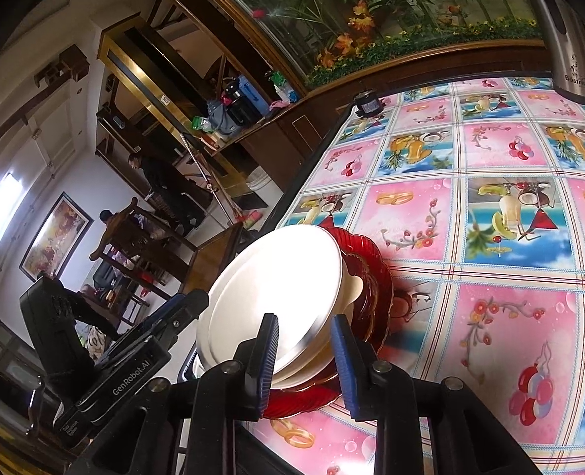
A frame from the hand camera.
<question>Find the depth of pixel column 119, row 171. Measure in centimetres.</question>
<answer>Around 360.4 centimetres</answer>
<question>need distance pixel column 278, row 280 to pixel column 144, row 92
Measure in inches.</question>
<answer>Around 95.7 inches</answer>
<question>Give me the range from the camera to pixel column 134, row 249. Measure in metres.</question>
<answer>Around 1.118 metres</answer>
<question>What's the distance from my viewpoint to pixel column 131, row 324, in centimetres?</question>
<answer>Around 271.1 centimetres</answer>
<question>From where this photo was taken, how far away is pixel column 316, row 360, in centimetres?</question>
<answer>Around 15.1 centimetres</answer>
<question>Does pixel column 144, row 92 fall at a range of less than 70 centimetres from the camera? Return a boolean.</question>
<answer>False</answer>
